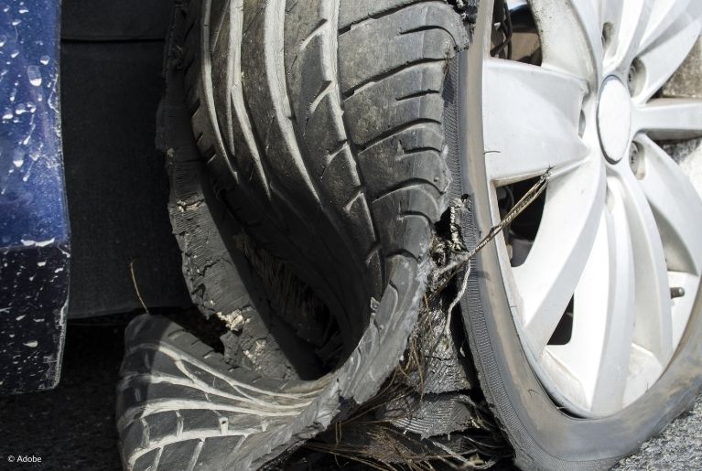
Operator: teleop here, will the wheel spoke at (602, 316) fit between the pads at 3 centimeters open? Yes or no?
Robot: no
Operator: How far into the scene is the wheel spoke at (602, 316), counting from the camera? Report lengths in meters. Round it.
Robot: 0.84 meters
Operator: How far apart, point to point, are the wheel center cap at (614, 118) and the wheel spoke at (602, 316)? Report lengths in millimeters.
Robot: 154 millimeters
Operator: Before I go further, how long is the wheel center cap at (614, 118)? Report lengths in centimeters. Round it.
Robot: 7 centimeters
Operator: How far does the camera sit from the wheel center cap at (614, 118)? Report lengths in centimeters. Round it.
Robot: 87 centimeters
